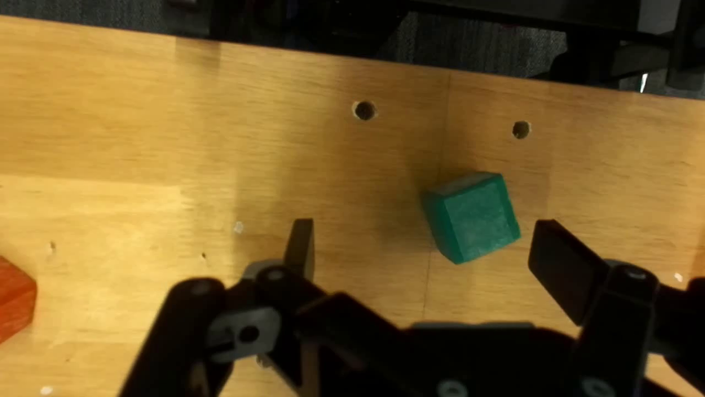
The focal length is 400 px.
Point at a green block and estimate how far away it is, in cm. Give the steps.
Pixel: (478, 223)
Edge pixels: (457, 179), (485, 255)
Size in pixels = sqrt((485 - 457)**2 + (255 - 179)**2) = 81 px
True size ~ 3.8 cm
Distance from the camera = focal length * true size / size in pixels = 400 * 3.8 / 81 = 18.8 cm
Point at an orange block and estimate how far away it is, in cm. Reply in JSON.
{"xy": [15, 301], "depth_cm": 17.1}
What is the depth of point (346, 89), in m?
0.194
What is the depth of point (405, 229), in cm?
20.6
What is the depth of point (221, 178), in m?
0.191
